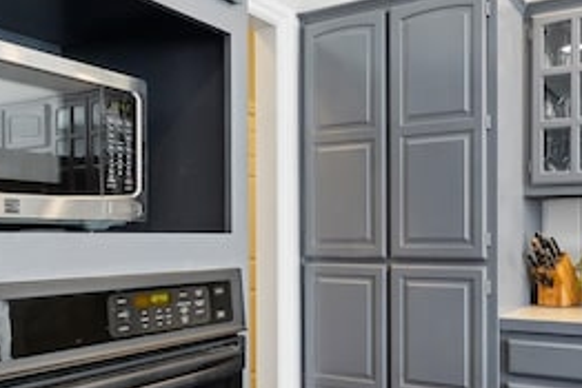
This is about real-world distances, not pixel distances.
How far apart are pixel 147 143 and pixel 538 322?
146 cm

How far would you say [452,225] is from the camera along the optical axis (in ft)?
7.58

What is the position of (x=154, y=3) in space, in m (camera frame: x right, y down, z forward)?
(-0.22, -0.33, 1.20)

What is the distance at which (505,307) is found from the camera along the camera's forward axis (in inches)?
89.8

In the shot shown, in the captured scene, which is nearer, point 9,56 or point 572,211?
point 9,56

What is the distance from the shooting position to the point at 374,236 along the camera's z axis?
2513 mm

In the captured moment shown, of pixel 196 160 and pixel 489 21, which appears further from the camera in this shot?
pixel 489 21

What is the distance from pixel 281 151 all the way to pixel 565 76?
119 cm

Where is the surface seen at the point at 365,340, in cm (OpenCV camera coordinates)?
(31, 59, 251)

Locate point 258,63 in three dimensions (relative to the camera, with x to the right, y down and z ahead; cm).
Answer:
(-11, -54, 277)

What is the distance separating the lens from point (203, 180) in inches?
52.8

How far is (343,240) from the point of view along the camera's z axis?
260cm

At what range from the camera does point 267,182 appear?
2701mm

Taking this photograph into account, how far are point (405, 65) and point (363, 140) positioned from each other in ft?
1.11

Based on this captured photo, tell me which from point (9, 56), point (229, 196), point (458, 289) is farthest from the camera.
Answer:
point (458, 289)

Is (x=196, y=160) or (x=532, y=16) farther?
(x=532, y=16)

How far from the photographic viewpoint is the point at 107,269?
107cm

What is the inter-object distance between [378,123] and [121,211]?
1.51 m

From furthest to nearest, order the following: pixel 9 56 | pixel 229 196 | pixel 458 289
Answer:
pixel 458 289, pixel 229 196, pixel 9 56

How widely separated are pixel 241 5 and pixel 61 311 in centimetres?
73

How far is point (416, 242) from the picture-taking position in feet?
7.86

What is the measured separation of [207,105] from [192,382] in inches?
21.6

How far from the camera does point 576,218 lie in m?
2.61
